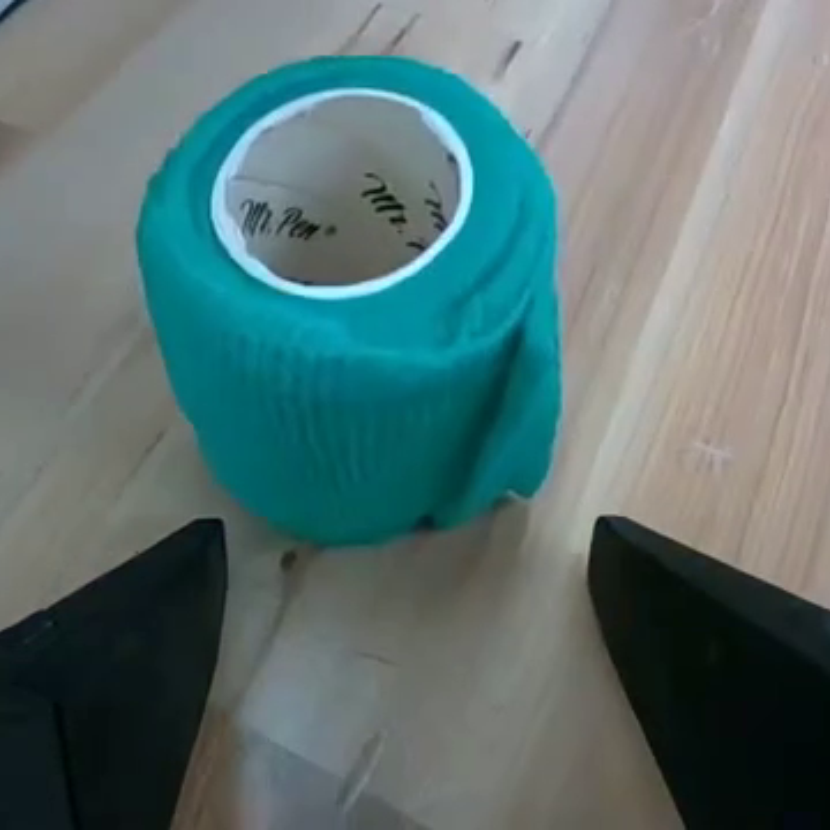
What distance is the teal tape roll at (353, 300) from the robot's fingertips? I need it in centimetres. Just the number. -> 5.0
